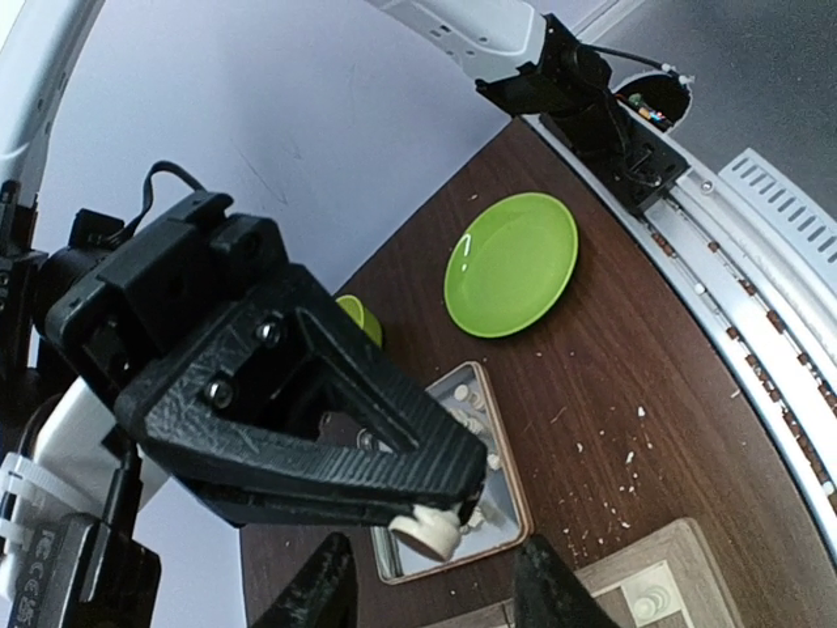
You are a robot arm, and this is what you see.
Query: Hey, how wide's the plate (inches)? Just the number.
Result: 5.9
